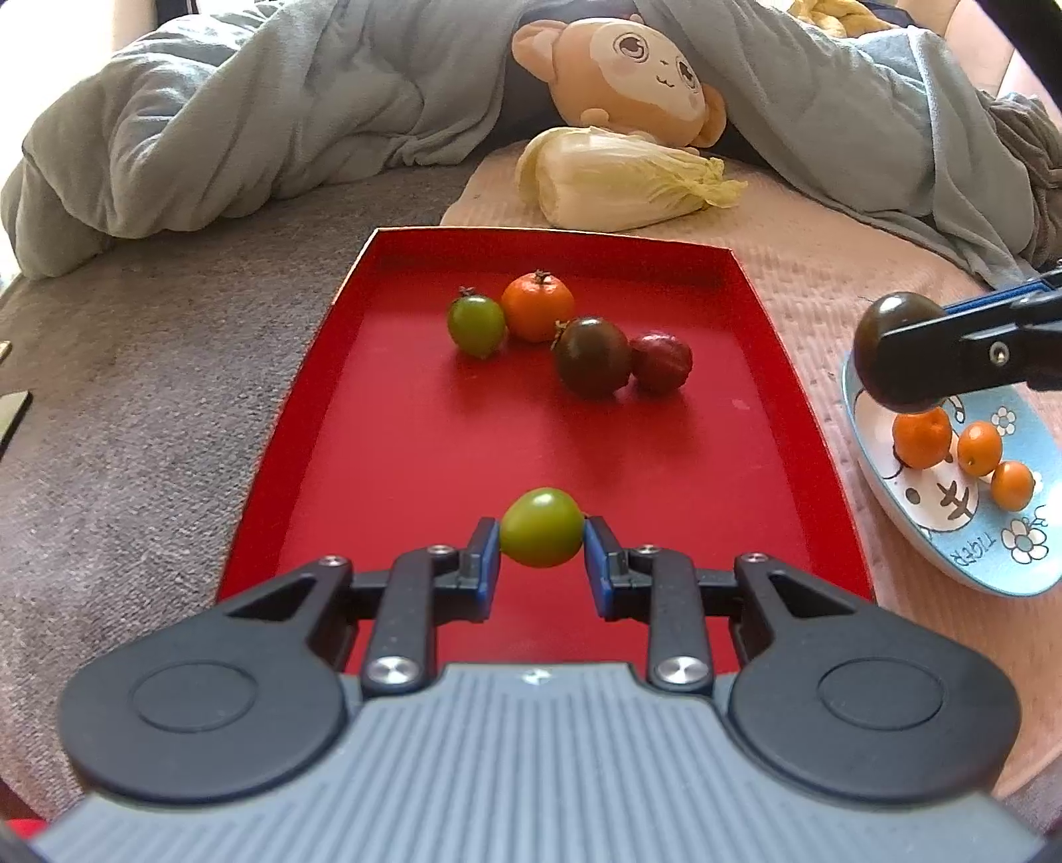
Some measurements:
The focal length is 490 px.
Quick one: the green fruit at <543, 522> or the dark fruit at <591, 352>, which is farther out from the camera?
the dark fruit

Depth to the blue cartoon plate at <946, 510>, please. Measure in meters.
0.200 m

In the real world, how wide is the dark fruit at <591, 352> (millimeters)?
37 mm

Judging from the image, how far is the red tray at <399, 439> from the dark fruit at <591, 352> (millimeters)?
99 mm

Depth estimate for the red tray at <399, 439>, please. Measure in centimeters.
22.7 cm

